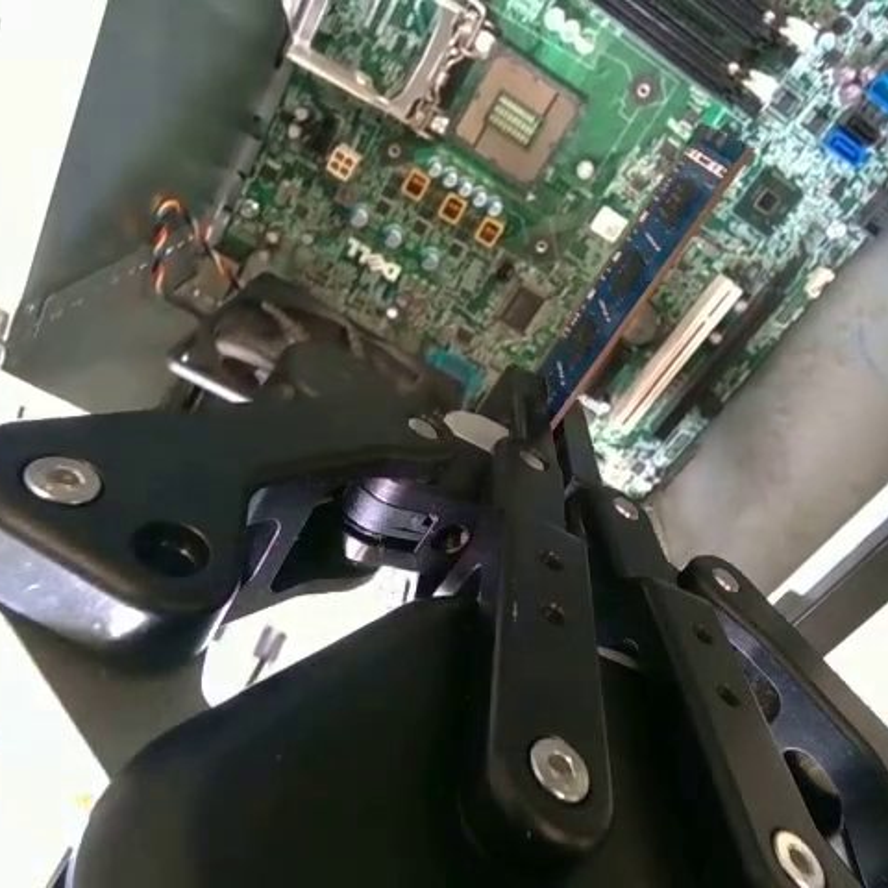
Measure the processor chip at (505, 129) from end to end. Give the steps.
Physical size ≈ 4.1 cm
Edges: (485, 160), (543, 75)
Apparent size = √((543 − 485)² + (160 − 75)²) = 103 px
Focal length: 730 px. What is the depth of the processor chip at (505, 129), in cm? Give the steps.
Distance = focal length × physical size ÷ apparent size = 730 × 4.1 ÷ 103 = 29.1 cm
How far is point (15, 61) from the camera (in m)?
0.17
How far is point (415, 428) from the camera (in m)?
0.11
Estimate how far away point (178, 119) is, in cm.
23.7
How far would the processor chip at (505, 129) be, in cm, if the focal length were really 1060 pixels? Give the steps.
Distance = focal length × physical size ÷ apparent size = 1060 × 4.1 ÷ 103 = 42.2 cm
